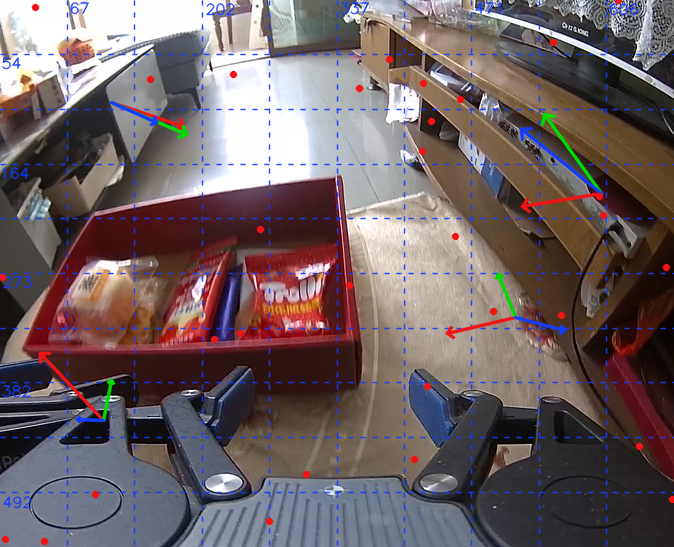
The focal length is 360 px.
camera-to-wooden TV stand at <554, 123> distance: 0.345m.
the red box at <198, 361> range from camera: 0.222m.
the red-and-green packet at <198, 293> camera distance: 0.290m.
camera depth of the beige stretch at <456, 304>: 0.307m.
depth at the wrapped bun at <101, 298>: 0.246m.
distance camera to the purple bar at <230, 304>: 0.284m.
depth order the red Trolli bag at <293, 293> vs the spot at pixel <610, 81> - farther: The spot at pixel <610, 81>.
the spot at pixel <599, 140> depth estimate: 0.320m.
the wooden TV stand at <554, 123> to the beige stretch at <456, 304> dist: 0.256m.
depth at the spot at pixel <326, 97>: 1.474m.
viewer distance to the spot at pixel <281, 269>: 0.296m.
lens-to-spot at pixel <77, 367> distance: 0.230m.
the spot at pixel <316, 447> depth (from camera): 0.233m.
